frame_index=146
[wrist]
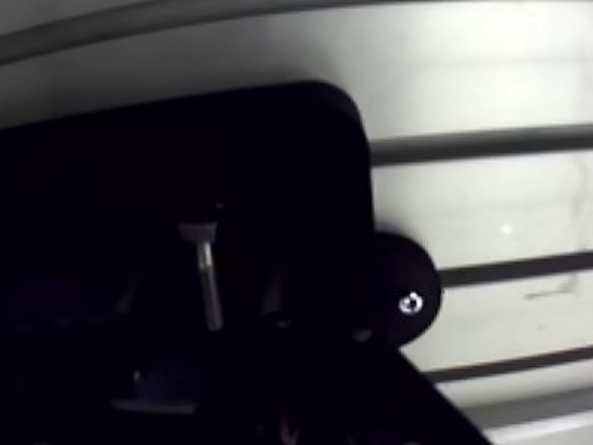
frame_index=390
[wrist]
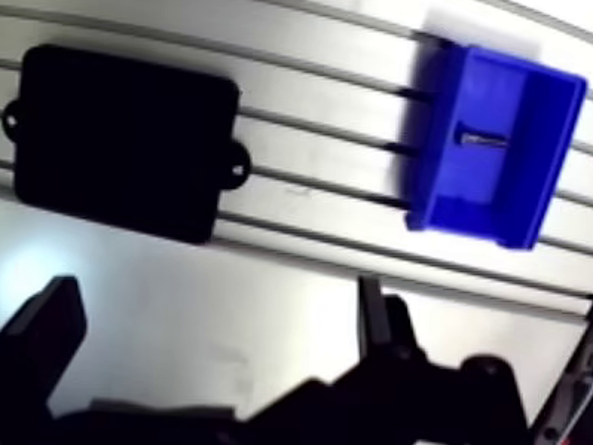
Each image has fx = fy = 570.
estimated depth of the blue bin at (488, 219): 49.7 centimetres
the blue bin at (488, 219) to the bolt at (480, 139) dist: 7.4 centimetres
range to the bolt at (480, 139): 47.5 centimetres
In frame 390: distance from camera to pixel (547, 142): 43.4 centimetres
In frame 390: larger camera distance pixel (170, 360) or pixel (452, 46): pixel (170, 360)
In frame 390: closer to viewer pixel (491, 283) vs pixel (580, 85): pixel (580, 85)
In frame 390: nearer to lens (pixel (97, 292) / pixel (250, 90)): pixel (250, 90)
